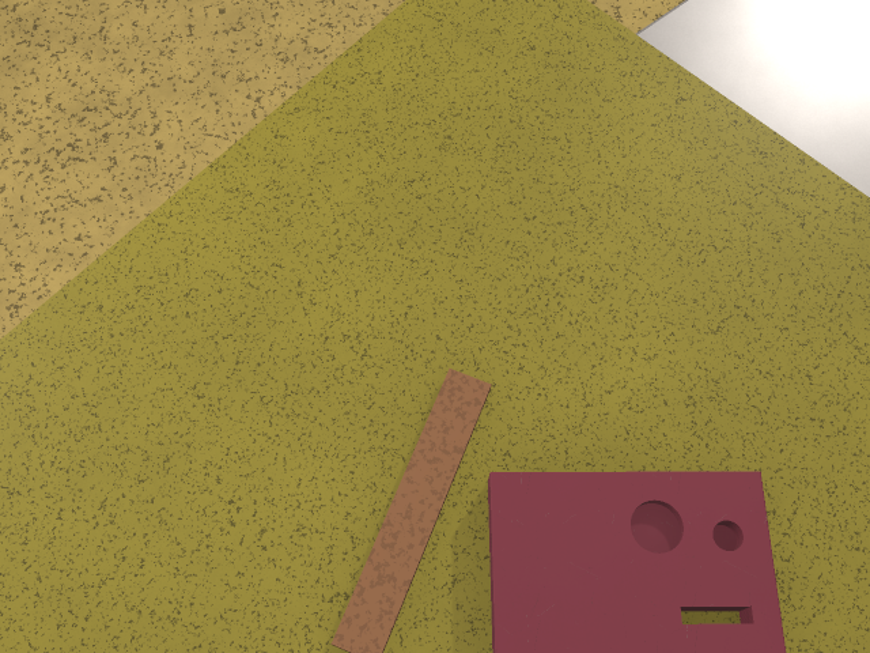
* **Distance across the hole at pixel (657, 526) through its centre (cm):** 2 cm
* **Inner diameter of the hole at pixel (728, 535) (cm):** 1 cm
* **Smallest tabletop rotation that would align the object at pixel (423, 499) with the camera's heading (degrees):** 21 deg
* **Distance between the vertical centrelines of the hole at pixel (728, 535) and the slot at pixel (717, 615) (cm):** 3 cm
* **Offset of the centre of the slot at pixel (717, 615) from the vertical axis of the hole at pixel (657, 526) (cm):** 3 cm
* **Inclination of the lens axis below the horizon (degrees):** 67 deg
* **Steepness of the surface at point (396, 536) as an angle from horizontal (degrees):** 0 deg
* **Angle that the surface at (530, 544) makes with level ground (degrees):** 0 deg
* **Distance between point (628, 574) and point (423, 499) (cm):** 8 cm
